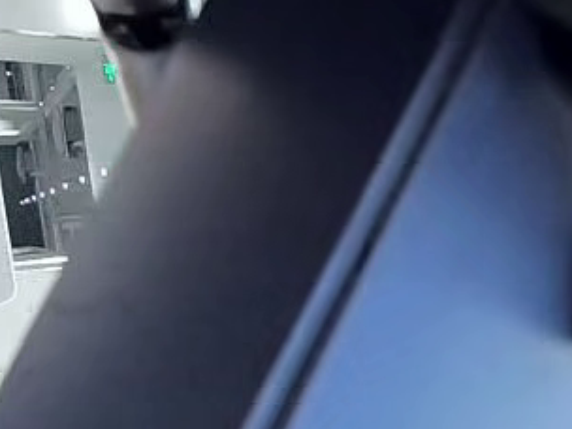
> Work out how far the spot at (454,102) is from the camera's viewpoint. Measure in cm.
About 6.0 centimeters.
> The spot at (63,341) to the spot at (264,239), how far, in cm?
About 3.2 centimeters.
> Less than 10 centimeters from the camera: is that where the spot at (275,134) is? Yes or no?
Yes.
